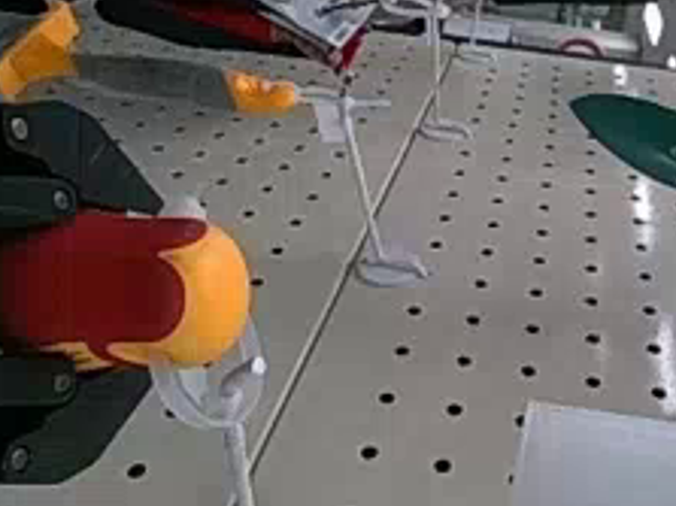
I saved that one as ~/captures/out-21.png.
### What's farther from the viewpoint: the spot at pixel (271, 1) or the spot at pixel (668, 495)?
The spot at pixel (271, 1)

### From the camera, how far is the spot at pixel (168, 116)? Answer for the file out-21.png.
Approximately 499 mm

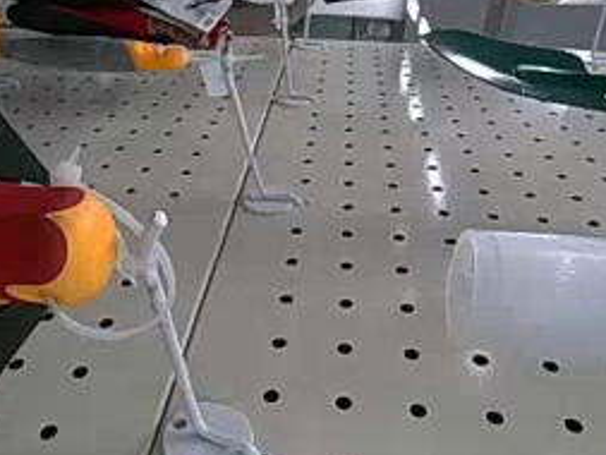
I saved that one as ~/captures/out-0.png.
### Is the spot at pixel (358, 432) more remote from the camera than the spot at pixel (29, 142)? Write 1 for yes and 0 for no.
0

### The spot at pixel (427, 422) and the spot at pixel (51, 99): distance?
Approximately 420 mm

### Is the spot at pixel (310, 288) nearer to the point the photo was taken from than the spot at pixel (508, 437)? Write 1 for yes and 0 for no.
0

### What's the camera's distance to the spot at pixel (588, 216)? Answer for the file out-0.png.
Approximately 322 mm

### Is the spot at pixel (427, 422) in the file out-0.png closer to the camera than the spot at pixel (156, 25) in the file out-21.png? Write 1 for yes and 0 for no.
1

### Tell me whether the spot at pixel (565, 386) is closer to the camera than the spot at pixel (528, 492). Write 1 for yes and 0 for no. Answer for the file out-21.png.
0

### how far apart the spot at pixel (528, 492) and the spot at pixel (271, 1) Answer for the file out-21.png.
Approximately 371 mm

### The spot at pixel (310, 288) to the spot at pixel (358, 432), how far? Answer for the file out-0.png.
Approximately 82 mm

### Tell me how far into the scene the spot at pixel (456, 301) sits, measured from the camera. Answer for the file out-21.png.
Approximately 322 mm

